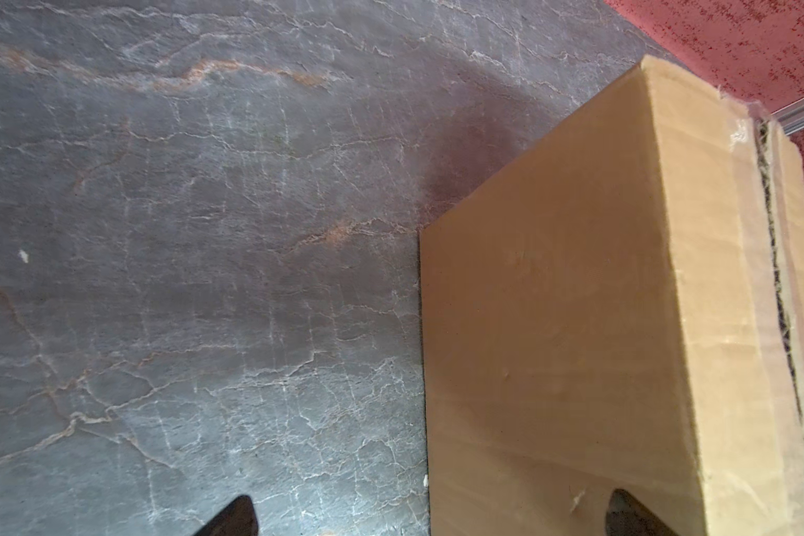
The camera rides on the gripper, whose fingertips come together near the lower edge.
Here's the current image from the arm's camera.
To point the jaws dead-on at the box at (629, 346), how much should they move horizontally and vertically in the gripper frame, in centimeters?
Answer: Move the gripper 6.6 centimetres right and 2.6 centimetres up.
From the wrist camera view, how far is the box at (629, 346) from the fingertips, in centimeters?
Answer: Distance is 8.0 centimetres.
